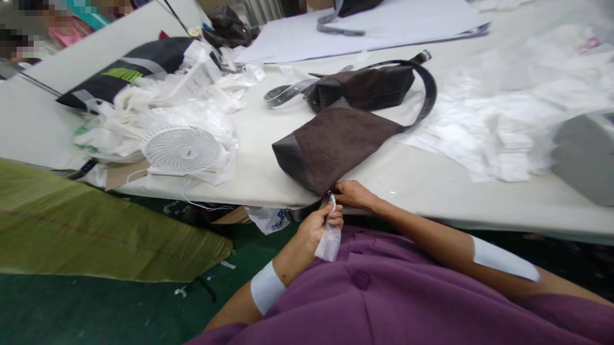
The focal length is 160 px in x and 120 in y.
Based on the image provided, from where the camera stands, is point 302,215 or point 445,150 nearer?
point 302,215

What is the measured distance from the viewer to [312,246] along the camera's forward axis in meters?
0.274

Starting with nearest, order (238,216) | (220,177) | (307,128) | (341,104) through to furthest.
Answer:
(307,128) < (341,104) < (220,177) < (238,216)

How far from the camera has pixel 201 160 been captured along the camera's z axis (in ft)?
1.438

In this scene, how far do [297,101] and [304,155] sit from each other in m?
0.454

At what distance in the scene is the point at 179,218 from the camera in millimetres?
1453

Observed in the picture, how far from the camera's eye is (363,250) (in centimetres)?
27.2

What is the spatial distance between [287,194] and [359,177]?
0.673ft

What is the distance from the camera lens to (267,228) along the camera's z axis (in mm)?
986

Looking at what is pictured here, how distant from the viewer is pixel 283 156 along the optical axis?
0.356 m

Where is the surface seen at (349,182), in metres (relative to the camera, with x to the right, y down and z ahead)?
(0.089, 0.028, 0.337)

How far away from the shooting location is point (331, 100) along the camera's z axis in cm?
52.0

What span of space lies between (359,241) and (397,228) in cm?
7.3

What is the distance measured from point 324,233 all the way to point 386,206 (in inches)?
5.05

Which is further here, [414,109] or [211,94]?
[211,94]

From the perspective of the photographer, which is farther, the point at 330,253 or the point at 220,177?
the point at 220,177

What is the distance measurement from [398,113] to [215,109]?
0.605 meters

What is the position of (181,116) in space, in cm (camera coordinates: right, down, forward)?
(-40.2, -23.5, 49.0)

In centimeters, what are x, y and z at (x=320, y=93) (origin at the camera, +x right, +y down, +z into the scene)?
(3.9, -33.0, 50.4)

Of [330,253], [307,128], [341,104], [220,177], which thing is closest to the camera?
[330,253]

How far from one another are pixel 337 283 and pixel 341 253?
85mm

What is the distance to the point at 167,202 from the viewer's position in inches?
58.20

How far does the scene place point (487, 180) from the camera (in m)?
0.374
